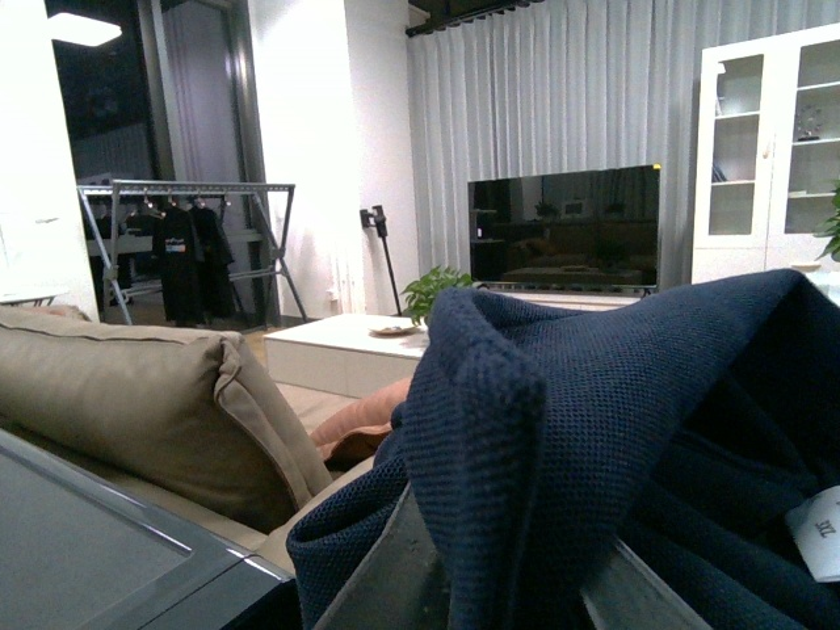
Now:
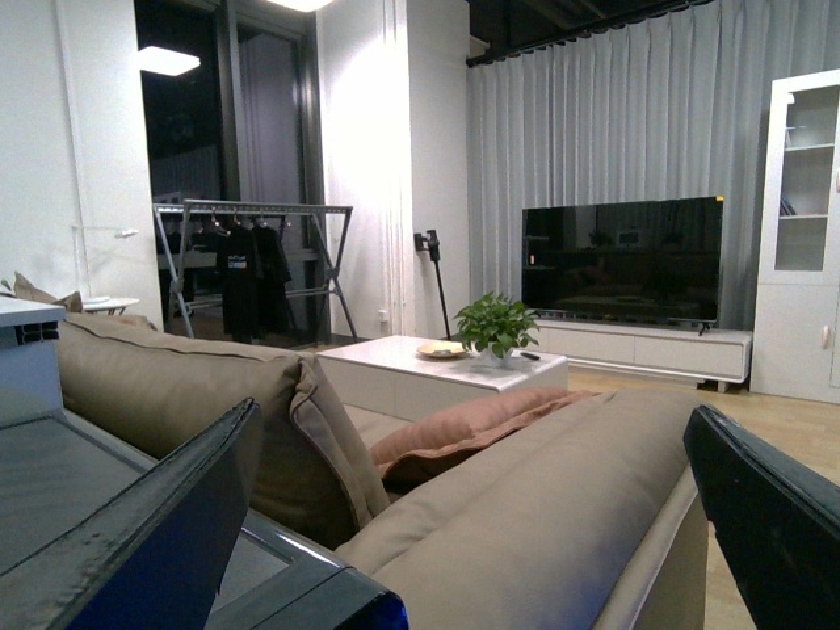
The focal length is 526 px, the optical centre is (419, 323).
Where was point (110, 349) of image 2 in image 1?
[21, 340]
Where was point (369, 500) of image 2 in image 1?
[309, 481]
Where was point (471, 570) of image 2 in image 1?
hidden
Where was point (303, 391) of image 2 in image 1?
[227, 373]
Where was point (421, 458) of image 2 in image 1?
[367, 435]
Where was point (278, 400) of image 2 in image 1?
[202, 384]
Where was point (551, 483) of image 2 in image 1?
hidden
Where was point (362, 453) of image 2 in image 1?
[300, 434]
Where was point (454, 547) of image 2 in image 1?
hidden
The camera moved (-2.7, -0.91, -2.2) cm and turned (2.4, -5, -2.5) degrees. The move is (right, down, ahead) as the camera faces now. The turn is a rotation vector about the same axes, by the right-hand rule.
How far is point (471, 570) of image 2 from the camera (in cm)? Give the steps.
Same point in image 1: hidden, so can't triangulate
Depth ≈ 44.0 cm
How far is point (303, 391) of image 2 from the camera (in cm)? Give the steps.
Same point in image 1: (227, 373)
Lens distortion: small
Corrected for the turn = (227, 373) rotated by (-2.4, 5, 2.5) degrees = (274, 386)
Disparity in x = 274 - 303 = -29 px
Pixels from centre = 274 - 419 = -145 px
Depth = (focal length × move right - pixels from centre × move ahead) / disparity = (526 × (-2.7) - (-145) × (-2.2)) / (-29) = (-1420.2 - 319) / (-29) = -1739.2 / (-29) = 60.0 cm
